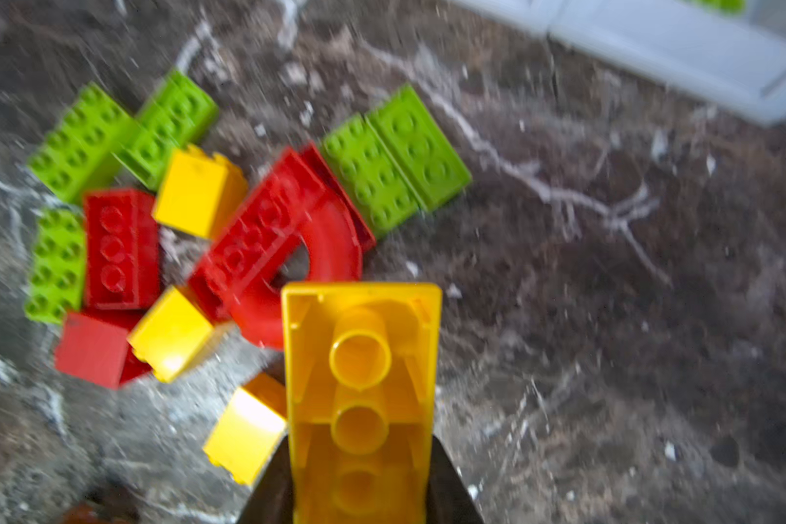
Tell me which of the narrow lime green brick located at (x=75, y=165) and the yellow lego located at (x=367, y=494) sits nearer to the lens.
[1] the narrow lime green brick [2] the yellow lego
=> 2
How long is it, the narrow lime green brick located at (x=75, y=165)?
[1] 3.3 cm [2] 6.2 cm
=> 2
